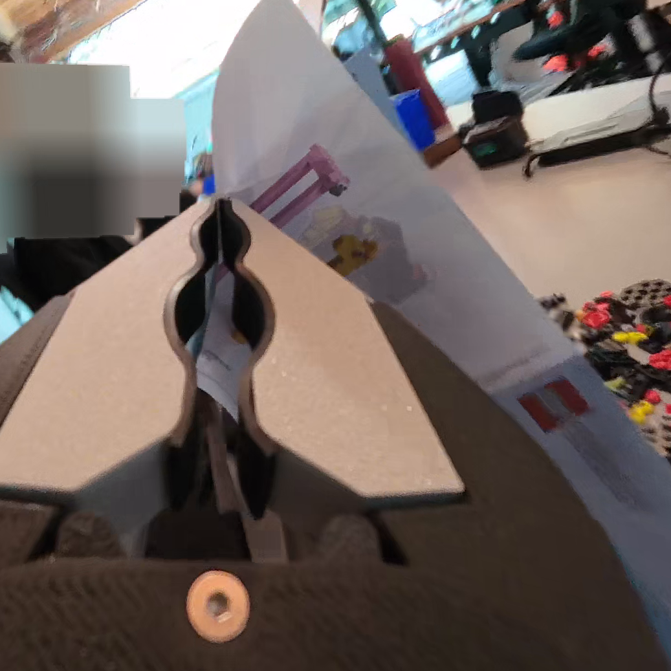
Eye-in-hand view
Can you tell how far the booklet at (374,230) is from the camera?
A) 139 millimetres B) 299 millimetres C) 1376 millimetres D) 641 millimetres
A)
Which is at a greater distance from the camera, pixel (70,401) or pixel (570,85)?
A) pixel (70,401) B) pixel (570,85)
B)
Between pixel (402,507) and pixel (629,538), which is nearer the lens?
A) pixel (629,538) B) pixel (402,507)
B)
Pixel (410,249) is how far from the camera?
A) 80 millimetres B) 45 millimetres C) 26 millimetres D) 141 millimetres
D)
